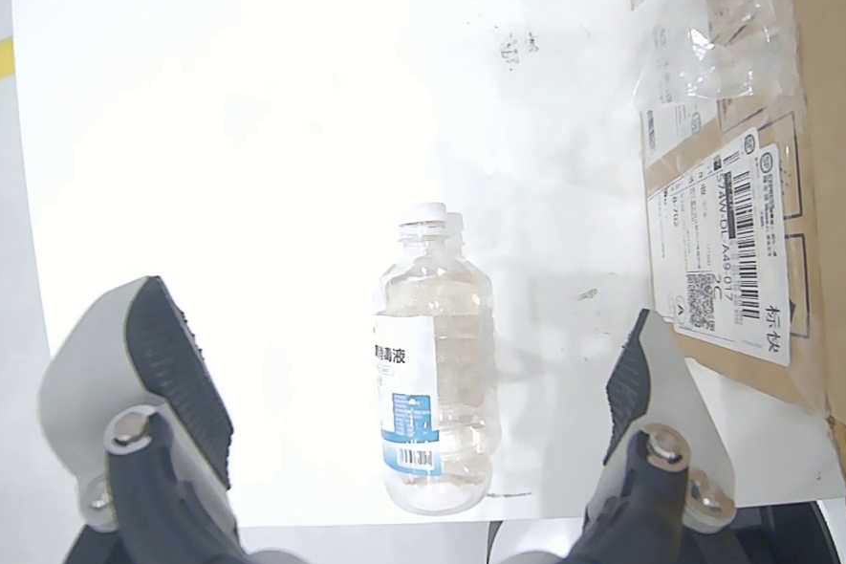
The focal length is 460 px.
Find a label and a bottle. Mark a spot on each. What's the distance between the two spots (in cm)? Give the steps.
Label: at (715, 225), depth ≈ 19.3 cm
Bottle: at (435, 358), depth ≈ 25.4 cm
Offset across the image ≈ 13.5 cm
Depth offset = 25.4 - 19.3 = 6.1 cm
Distance = sqrt(offset across the image^2 + depth offset^2) = sqrt(13.5^2 + 6.1^2) = 14.8 cm
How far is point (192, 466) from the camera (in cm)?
8.6
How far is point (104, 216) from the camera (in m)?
0.358
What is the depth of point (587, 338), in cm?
29.8
